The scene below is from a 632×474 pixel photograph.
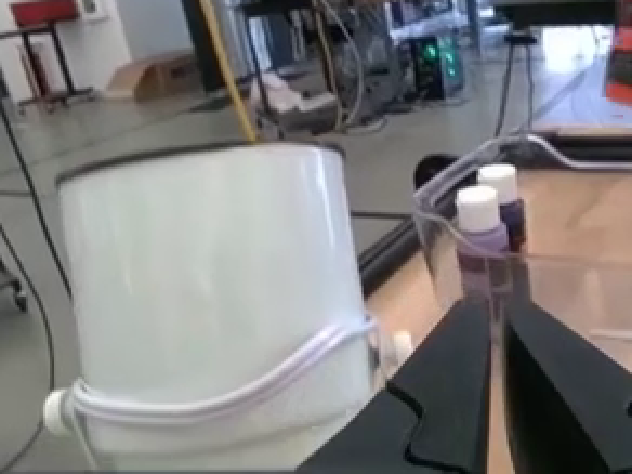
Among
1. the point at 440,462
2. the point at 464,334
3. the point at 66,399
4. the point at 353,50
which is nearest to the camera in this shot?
the point at 440,462

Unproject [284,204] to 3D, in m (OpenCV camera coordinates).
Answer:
(-0.009, -0.011, 0.237)

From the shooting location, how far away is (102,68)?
591.2cm

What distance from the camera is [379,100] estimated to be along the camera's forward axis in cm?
473.6

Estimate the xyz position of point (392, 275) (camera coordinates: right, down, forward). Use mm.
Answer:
(68, 33, 603)

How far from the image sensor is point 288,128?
4541mm

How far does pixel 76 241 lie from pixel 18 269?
3.02m

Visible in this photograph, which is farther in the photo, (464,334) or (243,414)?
(243,414)

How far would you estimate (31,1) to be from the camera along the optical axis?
19.028 ft

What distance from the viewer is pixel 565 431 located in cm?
7.0

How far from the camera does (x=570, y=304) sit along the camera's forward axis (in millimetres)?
403

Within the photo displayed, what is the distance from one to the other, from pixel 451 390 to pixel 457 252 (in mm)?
380

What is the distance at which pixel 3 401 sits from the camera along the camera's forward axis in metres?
2.17

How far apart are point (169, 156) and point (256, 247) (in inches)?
1.55

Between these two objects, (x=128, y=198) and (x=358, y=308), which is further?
(x=358, y=308)

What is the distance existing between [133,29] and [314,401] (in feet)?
19.54

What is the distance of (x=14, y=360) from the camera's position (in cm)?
241.5

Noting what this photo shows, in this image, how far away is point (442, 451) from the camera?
0.06 meters

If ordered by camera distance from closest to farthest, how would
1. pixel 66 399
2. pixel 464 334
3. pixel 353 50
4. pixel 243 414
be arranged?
pixel 464 334 → pixel 243 414 → pixel 66 399 → pixel 353 50

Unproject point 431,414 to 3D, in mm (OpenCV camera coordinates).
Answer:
(11, 17, 68)

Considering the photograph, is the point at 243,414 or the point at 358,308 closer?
the point at 243,414

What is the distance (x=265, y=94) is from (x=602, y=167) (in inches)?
165.56

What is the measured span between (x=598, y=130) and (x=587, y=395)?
0.83 m
